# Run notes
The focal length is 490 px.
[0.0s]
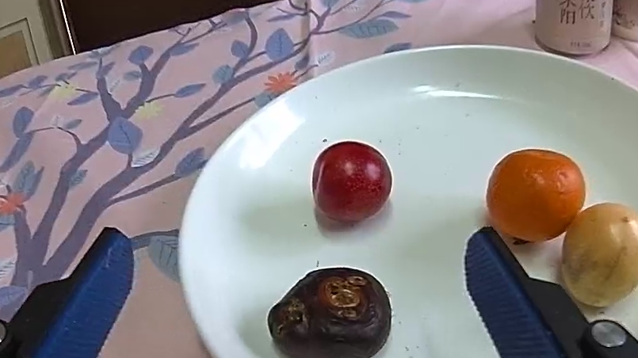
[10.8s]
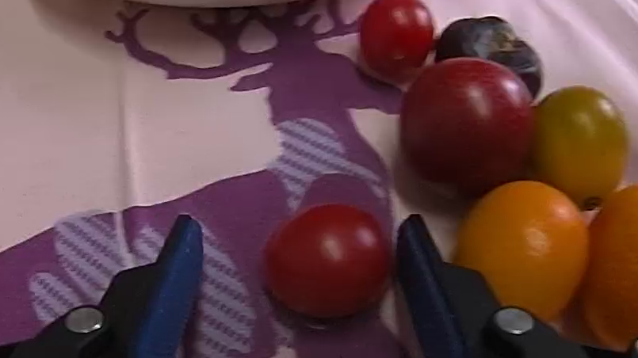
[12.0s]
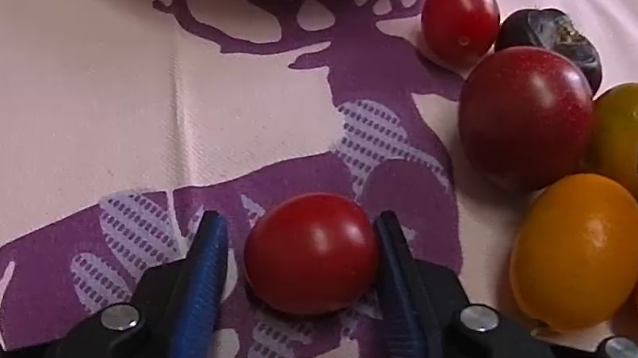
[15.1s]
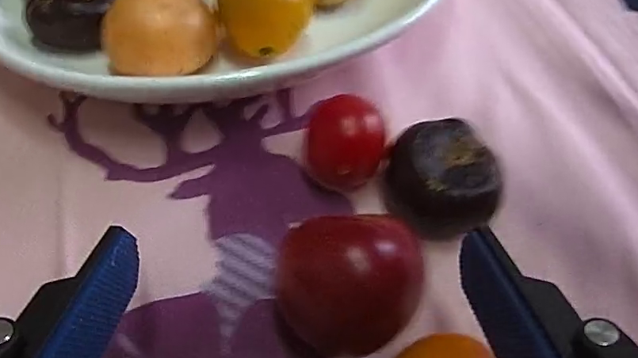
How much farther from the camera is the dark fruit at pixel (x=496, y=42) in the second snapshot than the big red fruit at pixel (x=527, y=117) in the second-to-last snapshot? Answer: 4.4 centimetres.
